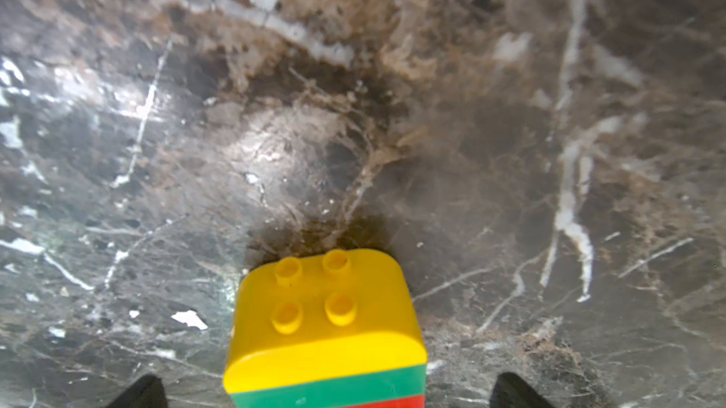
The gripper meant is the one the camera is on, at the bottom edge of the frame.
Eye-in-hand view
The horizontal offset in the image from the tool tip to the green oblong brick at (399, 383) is 2 centimetres right.
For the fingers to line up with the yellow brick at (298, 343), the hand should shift 1 centimetre left.
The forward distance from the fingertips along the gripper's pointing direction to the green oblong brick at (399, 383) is 1 centimetre.
